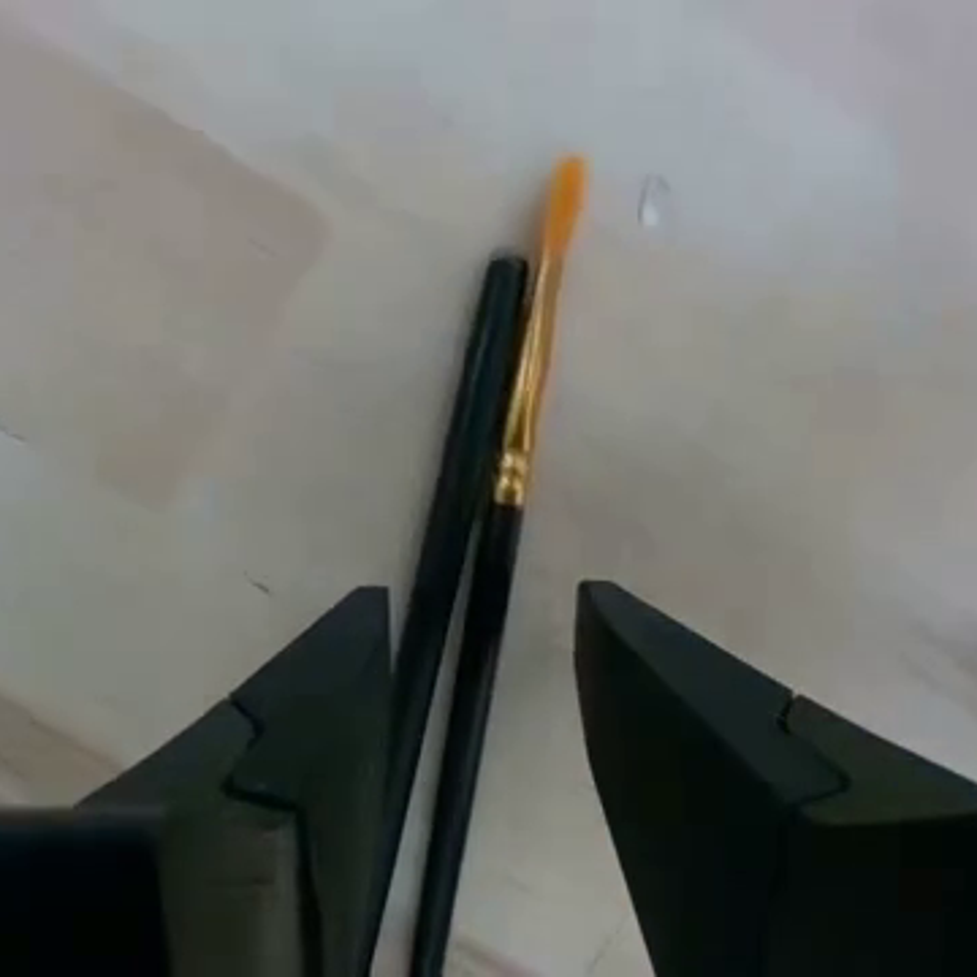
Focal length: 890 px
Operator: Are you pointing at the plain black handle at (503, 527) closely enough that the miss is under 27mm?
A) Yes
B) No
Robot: A
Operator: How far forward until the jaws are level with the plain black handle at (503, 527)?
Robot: 0.008m.
